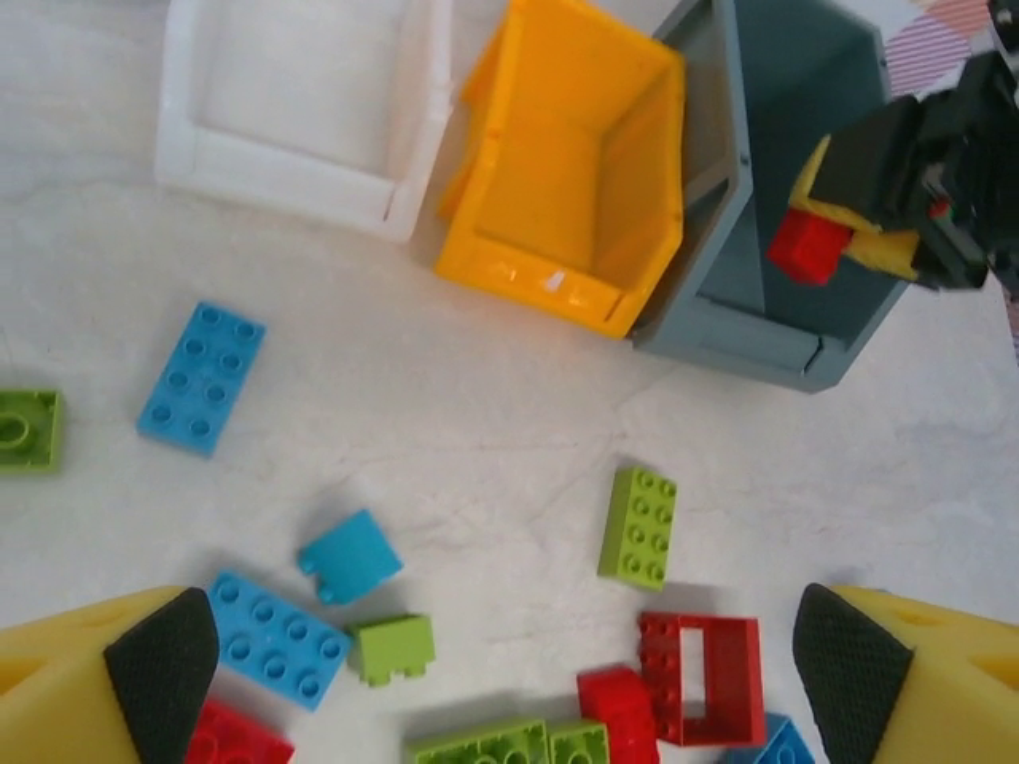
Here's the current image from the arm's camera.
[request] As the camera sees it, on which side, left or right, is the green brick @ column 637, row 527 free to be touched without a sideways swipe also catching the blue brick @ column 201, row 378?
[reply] right
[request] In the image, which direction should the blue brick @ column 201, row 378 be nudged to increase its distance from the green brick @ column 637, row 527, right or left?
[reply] left
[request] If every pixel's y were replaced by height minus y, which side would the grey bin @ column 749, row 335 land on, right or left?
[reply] right
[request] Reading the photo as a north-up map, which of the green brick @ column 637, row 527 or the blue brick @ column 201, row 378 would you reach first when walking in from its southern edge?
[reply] the green brick
